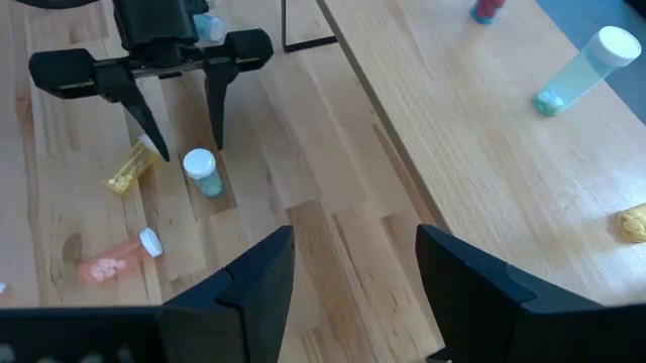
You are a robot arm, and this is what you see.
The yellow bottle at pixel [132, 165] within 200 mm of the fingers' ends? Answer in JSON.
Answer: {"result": false}
